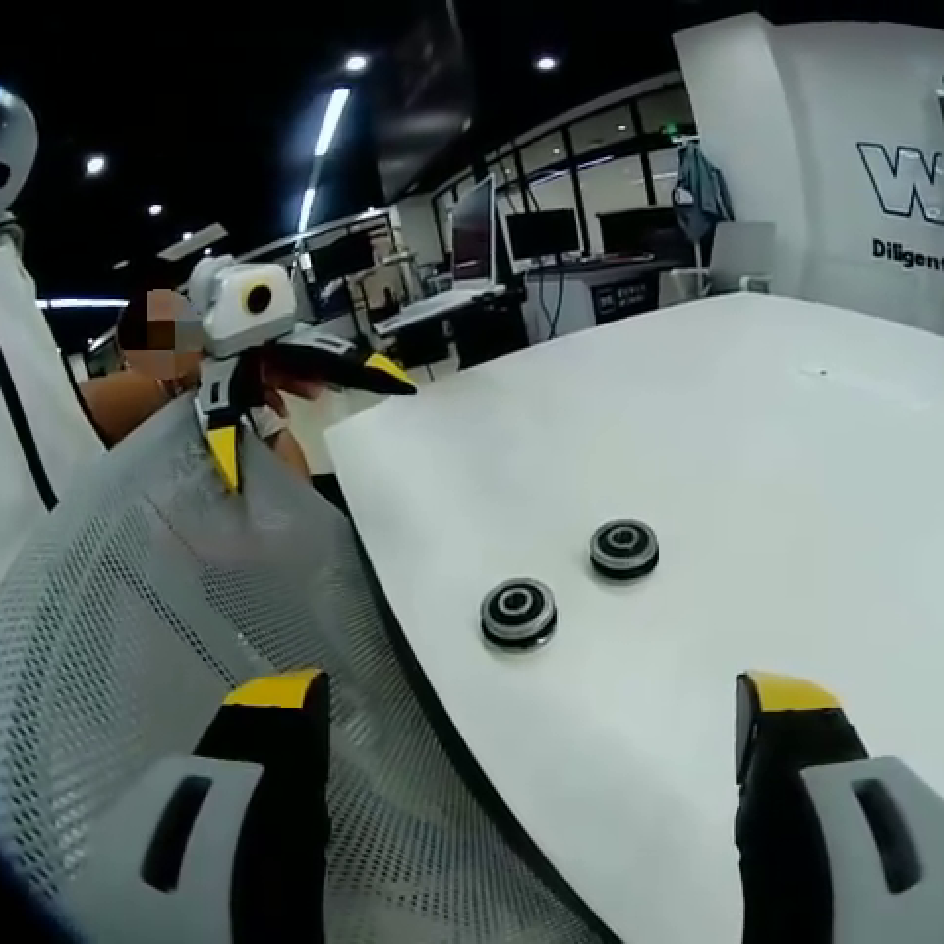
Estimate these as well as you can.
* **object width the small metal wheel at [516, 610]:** 41 mm
